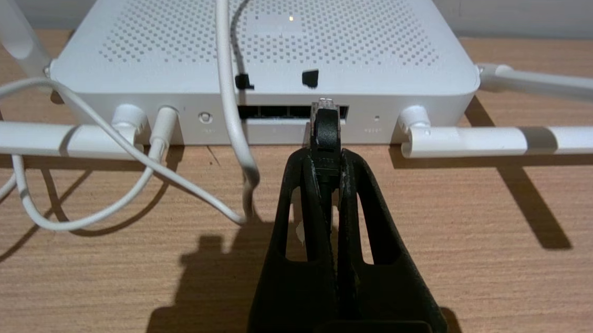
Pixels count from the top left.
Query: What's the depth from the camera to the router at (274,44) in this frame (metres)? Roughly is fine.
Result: 0.17 metres
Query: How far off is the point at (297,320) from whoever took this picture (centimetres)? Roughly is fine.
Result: 7 centimetres
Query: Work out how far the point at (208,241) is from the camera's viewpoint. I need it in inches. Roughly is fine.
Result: 6 inches
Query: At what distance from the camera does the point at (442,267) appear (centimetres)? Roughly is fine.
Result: 14 centimetres
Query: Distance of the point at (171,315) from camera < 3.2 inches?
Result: no
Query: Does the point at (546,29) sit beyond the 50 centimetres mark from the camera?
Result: no
